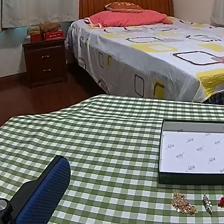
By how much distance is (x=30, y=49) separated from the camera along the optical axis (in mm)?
2145

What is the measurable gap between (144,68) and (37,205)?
3.488 ft

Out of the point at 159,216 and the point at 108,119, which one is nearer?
the point at 159,216

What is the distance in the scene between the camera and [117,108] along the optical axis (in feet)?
2.57

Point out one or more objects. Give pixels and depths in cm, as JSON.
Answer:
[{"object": "bed", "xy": [180, 51], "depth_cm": 111.5}, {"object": "nightstand", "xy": [46, 60], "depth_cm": 225.9}, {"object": "table", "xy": [98, 151], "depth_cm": 54.6}]

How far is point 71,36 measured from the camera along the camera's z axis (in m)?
2.38

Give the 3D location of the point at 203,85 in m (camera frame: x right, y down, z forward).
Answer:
(0.341, -0.099, 0.780)

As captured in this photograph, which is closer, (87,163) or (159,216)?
(159,216)

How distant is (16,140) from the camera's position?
0.60 meters

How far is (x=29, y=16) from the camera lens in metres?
2.21

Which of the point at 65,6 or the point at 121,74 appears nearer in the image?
the point at 121,74

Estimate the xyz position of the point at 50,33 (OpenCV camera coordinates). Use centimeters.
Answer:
(-68.8, -80.5, 221.4)

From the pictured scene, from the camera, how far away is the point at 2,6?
203.5 cm

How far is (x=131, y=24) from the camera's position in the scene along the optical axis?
2213mm

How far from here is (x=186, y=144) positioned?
53.9 cm

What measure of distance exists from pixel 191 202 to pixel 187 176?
5.5 cm

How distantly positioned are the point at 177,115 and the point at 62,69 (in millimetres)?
1902

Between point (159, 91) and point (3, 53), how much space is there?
2132mm
